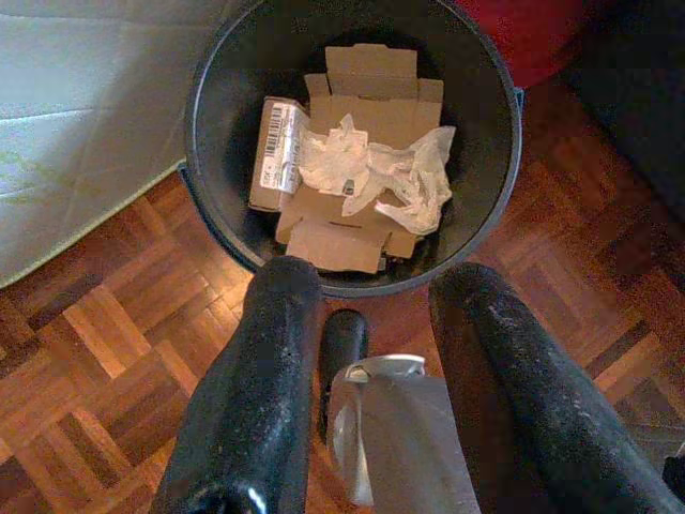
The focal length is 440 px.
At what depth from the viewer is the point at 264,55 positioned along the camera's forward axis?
42.0 centimetres

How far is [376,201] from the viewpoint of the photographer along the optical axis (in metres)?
0.443

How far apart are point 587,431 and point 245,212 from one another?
399 millimetres

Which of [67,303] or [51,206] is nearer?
[51,206]

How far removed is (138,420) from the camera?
0.613 meters

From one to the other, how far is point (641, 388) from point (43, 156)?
2.609ft

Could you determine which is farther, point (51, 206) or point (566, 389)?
point (51, 206)

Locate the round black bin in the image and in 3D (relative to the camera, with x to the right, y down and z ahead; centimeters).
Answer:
[213,65], at (-11.7, -17.0, 38.7)

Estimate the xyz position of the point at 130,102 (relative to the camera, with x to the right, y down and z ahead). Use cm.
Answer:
(-19.6, -14.0, 39.5)

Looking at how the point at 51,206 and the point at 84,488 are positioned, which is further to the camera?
the point at 84,488

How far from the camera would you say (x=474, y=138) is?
1.336 feet

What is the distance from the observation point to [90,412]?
0.615 meters

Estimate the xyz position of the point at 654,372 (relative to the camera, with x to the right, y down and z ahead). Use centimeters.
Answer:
(45.2, 16.9, 63.2)

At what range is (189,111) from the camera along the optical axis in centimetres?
38.2

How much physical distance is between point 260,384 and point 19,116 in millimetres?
387

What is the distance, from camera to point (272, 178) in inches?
16.95

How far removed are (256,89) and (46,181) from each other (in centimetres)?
22.3

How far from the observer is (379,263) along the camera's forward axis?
0.412 metres
